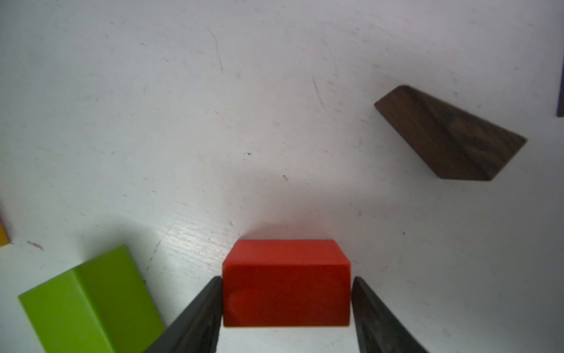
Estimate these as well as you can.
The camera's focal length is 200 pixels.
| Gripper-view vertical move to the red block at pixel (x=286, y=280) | Up. |
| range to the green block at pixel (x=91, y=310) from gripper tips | 0.092 meters. |
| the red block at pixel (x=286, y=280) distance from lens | 0.088 meters. |
